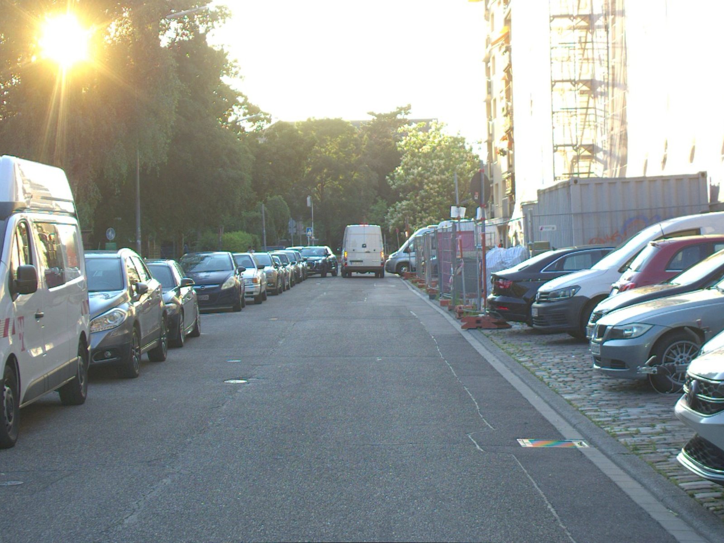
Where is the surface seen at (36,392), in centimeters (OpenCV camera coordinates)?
(-268, 99, 1275)

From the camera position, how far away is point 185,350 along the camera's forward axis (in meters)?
23.8

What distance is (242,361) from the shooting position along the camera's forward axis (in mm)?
21569

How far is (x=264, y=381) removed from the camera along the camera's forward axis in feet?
60.6

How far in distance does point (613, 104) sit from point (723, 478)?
129 ft

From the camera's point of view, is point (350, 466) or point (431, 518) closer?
point (431, 518)

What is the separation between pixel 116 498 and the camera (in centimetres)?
952

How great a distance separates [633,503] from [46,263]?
6.13m

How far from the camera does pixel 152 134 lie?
45.6 metres

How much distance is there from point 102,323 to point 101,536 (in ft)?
26.3

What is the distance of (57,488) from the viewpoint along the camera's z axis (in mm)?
10062

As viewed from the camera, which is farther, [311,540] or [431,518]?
[431,518]

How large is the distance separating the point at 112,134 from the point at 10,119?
6.06 meters

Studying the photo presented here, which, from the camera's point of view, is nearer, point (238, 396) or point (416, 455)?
point (416, 455)

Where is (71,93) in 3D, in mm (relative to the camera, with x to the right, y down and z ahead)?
(-8171, -4963, 43573)

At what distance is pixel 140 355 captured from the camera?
18.3m

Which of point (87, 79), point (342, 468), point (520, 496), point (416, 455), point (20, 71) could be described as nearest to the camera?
point (520, 496)

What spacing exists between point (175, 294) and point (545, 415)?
8270 millimetres

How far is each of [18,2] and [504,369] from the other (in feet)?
99.5

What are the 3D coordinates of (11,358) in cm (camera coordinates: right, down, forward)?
(-268, 66, 1188)

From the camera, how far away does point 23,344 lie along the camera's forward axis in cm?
1234

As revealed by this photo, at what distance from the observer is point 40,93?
44367mm

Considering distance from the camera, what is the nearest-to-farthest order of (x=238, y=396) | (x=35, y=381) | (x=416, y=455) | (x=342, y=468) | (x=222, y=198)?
(x=342, y=468) < (x=416, y=455) < (x=35, y=381) < (x=238, y=396) < (x=222, y=198)
